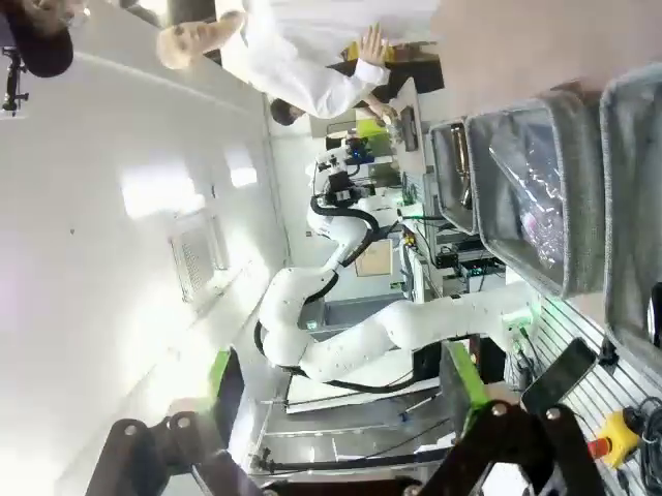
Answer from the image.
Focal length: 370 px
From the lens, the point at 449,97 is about 92 centimeters away.
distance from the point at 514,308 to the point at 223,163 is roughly 357 centimeters
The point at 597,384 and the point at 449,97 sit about 80 centimeters from each other.
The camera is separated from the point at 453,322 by 91 centimeters.
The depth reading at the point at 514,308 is 87 centimeters.
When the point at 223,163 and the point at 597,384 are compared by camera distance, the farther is the point at 223,163.
